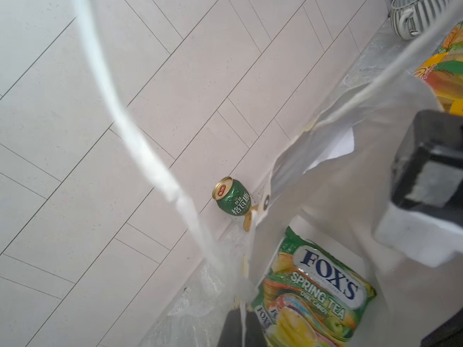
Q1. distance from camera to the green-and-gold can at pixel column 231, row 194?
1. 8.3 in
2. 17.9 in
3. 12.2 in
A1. 2

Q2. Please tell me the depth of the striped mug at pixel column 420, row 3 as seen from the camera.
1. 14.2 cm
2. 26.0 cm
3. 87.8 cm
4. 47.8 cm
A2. 4

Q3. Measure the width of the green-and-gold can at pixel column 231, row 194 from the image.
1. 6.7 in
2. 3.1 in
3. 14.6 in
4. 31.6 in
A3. 2

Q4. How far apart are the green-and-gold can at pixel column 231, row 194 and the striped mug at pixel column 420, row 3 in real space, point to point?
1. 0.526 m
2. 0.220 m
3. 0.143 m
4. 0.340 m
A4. 1

